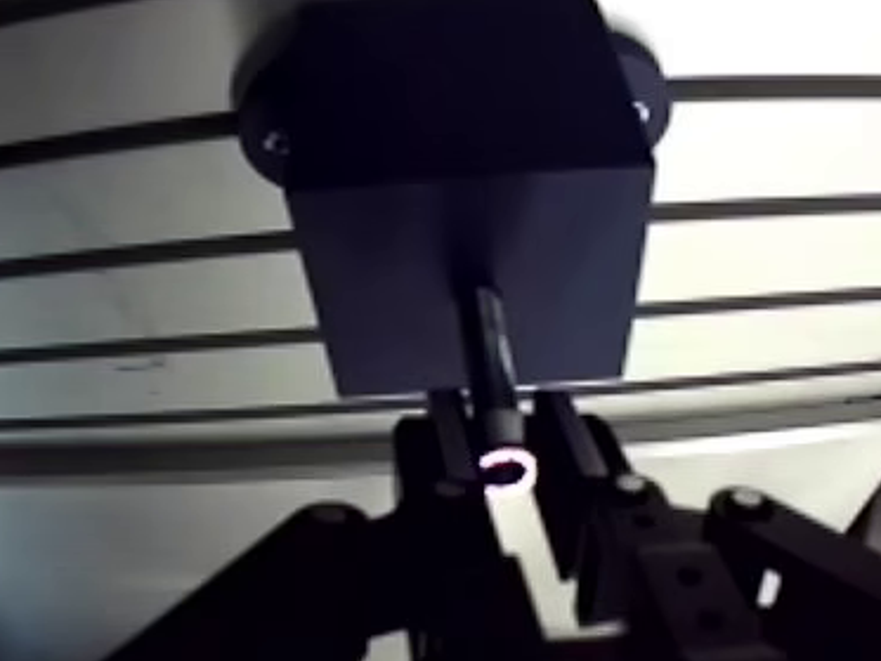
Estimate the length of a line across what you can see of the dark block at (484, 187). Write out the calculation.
Physical size ≈ 7.3 cm
Opposite edges: (288, 201), (654, 176)
Size in the image = √((654 - 288)² + (201 - 176)²) = 367 px
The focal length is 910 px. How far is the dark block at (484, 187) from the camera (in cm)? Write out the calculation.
Depth = focal length × physical size / size in the image = 910 × 7.3 / 367 = 18.1 cm
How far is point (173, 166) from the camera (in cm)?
26.6
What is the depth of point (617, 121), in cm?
17.7
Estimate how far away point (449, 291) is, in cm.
20.0
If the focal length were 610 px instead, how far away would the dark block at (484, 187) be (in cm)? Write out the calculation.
Depth = focal length × physical size / size in the image = 610 × 7.3 / 367 = 12.1 cm
